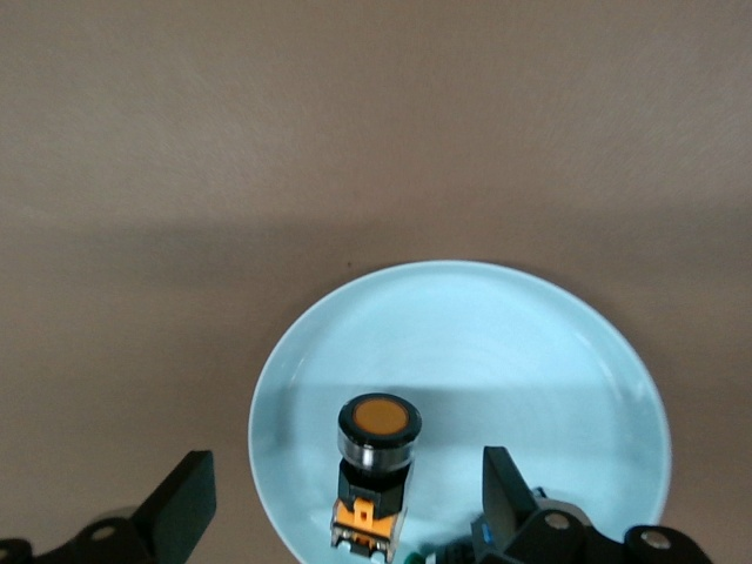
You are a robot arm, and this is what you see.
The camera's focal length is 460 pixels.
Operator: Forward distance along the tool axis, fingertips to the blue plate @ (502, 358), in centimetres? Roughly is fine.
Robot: 4 cm
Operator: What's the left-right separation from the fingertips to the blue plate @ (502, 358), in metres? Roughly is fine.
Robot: 0.07 m to the right
